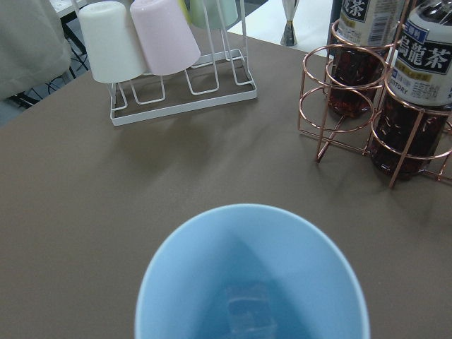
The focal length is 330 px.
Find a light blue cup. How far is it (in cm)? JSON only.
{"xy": [234, 244], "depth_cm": 16.0}
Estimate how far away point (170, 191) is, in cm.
40.6
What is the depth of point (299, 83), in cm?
52.1
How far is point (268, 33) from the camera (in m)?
0.79
